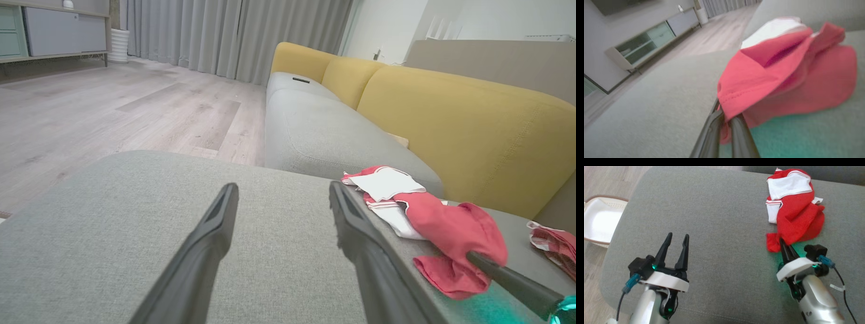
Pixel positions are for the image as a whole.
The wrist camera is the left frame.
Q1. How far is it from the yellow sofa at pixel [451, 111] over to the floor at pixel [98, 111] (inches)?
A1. 72.3 inches.

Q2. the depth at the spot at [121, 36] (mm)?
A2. 2562 millimetres.

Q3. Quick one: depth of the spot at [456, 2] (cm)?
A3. 163.7 centimetres.

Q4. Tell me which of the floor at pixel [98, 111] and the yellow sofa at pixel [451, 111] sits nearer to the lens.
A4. The yellow sofa.

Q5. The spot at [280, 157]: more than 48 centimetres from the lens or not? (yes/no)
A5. Yes.

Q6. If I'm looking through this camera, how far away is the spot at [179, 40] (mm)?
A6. 3282 millimetres.

